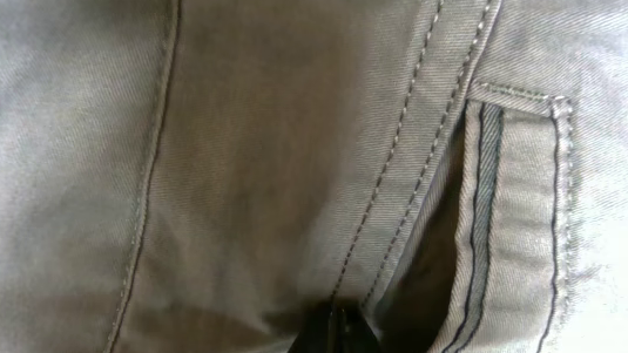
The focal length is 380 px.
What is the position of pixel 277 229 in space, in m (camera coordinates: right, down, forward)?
(-0.008, 0.012, 0.090)

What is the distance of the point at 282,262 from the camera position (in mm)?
90

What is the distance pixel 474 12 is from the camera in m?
0.077

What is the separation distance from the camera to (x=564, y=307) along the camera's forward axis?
0.276 ft

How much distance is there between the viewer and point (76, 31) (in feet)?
0.268

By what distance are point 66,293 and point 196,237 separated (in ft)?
0.111

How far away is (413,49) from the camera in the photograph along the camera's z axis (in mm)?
79

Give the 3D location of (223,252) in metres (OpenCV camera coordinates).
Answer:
(-0.021, 0.018, 0.092)

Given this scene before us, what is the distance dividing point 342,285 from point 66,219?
0.212 ft

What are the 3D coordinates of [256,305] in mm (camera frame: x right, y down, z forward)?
(-14, 31, 93)

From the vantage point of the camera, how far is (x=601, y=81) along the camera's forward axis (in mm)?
78

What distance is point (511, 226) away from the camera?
0.273 ft

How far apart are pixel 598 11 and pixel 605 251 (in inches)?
2.09

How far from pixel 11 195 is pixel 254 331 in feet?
0.204

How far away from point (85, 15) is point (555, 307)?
0.397ft

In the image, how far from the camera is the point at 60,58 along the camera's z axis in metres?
0.083

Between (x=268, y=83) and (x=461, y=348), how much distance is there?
7.7 cm

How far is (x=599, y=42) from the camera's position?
0.252ft
